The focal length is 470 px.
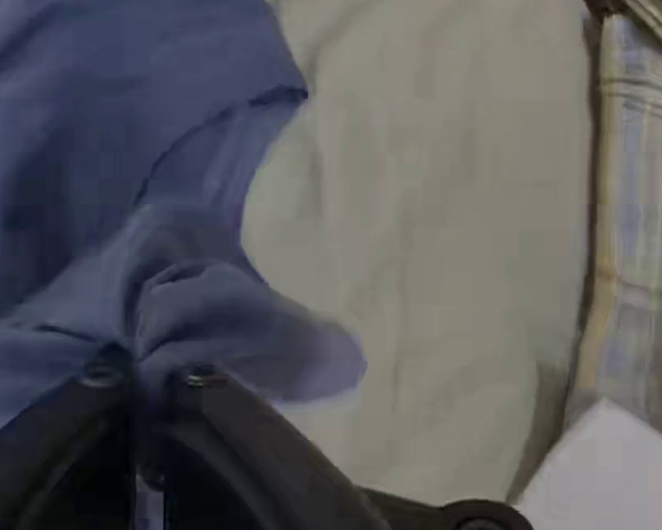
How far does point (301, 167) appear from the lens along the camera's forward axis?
0.248 metres

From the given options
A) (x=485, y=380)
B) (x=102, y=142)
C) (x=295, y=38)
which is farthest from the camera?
(x=295, y=38)

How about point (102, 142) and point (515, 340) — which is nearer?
point (102, 142)

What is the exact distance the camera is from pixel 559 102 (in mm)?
290

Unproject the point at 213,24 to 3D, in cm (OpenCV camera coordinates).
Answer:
(-6.4, -14.1, 24.4)

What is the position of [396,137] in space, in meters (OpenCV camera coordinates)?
(0.040, -0.070, 0.262)

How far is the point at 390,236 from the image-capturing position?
24.7 cm

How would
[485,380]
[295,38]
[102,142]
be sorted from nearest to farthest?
1. [102,142]
2. [485,380]
3. [295,38]

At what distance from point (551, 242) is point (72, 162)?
273 mm

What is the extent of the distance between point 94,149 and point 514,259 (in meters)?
0.237

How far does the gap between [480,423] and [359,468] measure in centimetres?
6.5

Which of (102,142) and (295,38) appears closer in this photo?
(102,142)

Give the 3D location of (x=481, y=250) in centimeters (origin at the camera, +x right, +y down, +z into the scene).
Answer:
(8.3, -0.5, 25.5)

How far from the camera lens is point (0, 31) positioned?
0.678ft

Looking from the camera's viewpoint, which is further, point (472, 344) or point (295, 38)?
point (295, 38)

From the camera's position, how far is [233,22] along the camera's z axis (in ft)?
0.811

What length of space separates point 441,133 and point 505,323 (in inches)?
4.37

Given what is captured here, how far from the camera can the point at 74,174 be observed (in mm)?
208

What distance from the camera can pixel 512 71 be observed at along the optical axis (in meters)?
0.290

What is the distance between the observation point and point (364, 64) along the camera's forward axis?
27.1 cm

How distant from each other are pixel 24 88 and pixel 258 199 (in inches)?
5.97

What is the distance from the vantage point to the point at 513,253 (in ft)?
0.846

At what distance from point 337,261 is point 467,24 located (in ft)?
0.629
